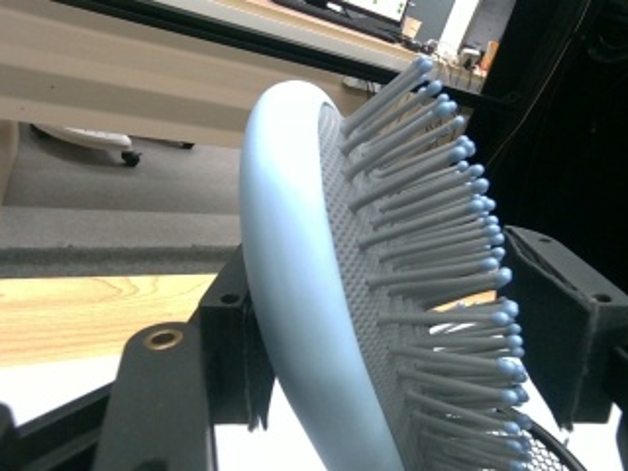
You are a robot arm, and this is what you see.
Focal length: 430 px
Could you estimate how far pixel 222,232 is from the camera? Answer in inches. 60 in
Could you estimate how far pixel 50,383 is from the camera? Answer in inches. 9 in
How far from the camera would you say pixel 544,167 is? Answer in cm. 131 cm
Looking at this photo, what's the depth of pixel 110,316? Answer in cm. 31 cm
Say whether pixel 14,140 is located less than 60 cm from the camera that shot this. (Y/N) N
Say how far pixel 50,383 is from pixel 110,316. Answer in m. 0.08 m
